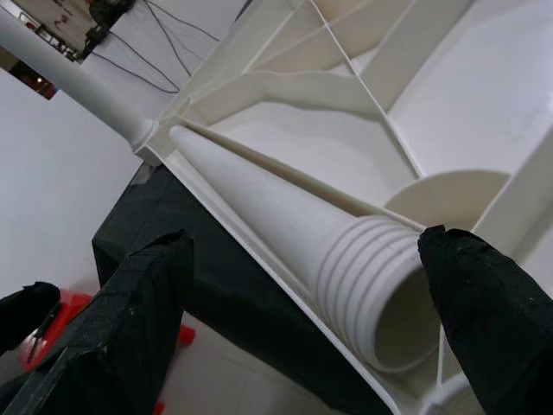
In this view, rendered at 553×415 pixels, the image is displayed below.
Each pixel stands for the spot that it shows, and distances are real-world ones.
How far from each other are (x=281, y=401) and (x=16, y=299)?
80.4cm

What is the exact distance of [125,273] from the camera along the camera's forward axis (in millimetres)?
75

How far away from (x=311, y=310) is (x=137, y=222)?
401mm

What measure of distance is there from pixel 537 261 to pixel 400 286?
0.170 ft

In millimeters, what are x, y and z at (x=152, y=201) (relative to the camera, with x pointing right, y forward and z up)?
(-169, 482, 3)

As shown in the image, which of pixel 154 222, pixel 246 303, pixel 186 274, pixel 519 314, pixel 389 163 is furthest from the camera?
pixel 154 222

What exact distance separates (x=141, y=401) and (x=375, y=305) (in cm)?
6.4

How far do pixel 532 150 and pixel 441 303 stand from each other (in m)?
0.056

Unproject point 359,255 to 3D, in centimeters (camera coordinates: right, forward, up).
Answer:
(2.6, 10.8, -1.6)

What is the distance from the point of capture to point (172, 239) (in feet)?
0.319

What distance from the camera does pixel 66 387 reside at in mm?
55

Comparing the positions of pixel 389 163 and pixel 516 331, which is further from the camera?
pixel 389 163

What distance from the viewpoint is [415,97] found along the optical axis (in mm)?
176

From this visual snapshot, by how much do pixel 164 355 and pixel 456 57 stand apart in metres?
0.186

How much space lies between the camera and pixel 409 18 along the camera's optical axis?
0.188 meters

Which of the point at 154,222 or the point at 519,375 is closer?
the point at 519,375

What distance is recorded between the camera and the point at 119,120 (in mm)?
508

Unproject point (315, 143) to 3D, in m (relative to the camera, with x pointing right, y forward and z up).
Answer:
(0.025, 0.210, 0.036)

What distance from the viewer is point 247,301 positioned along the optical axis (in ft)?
0.806

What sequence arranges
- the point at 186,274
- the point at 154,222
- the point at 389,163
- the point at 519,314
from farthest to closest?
1. the point at 154,222
2. the point at 389,163
3. the point at 186,274
4. the point at 519,314

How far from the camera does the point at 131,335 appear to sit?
65mm

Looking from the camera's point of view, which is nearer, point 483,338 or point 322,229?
point 483,338

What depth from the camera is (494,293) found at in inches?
2.72
